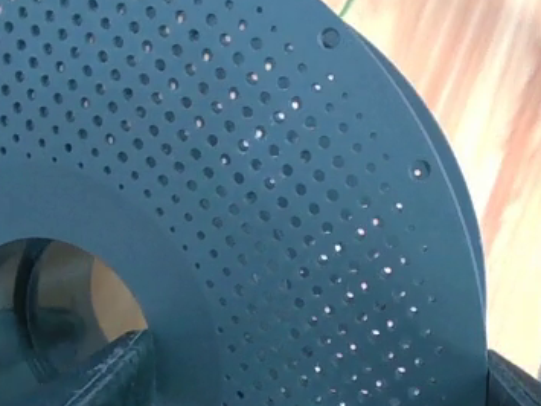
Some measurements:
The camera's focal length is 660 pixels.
- farther object (the point at x=70, y=321 | the point at x=201, y=364): the point at x=70, y=321
